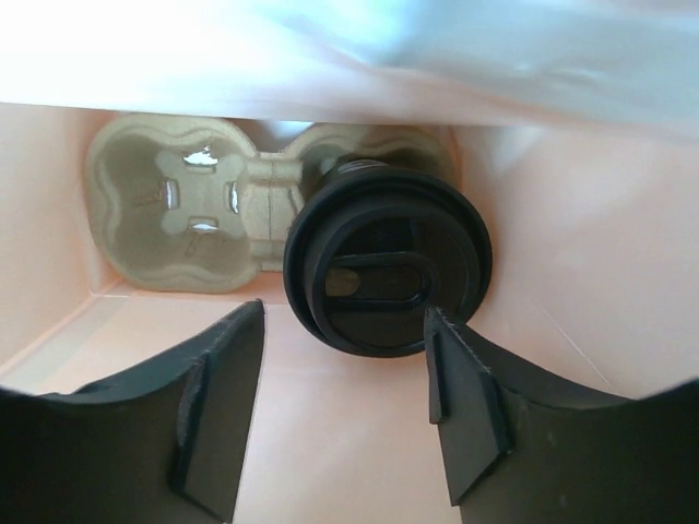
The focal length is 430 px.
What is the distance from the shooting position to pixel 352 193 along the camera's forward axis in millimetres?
166

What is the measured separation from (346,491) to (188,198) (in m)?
0.193

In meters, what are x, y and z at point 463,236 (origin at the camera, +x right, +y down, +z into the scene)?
(0.044, -0.010, 0.168)

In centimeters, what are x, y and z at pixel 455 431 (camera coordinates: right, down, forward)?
(2.5, 4.0, 10.1)

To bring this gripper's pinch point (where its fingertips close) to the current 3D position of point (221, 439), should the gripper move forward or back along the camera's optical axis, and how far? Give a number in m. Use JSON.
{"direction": "back", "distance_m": 0.052}

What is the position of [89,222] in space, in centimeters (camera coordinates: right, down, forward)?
(-15.0, -2.2, 24.2)

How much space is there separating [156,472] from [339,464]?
0.330 feet

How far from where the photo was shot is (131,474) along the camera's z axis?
0.061 metres

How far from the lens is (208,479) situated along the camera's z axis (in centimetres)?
8.8

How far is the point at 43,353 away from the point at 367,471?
0.537 feet

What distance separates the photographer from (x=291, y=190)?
0.805 ft

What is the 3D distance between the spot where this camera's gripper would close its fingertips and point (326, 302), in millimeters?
26

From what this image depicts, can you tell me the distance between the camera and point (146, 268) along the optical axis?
0.848 ft

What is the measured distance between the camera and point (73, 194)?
0.228m

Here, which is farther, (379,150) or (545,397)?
(379,150)

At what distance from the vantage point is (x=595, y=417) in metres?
0.045

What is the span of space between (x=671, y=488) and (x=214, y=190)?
0.840 ft

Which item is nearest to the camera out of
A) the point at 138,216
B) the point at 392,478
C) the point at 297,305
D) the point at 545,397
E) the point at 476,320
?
the point at 545,397

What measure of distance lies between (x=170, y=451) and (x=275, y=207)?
189 millimetres

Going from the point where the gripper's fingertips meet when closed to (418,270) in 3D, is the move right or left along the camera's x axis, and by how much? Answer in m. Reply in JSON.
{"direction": "right", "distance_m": 0.030}

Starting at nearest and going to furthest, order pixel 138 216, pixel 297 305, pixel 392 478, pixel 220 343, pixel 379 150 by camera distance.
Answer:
1. pixel 220 343
2. pixel 392 478
3. pixel 297 305
4. pixel 379 150
5. pixel 138 216

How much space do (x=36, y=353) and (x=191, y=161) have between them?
0.422 feet

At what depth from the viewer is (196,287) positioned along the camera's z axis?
0.852ft

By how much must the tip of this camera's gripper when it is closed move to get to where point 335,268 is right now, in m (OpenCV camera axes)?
(-0.003, -0.015, 0.019)

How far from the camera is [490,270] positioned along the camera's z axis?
181 millimetres

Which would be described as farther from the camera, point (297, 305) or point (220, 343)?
point (297, 305)

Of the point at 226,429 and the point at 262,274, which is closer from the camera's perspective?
the point at 226,429
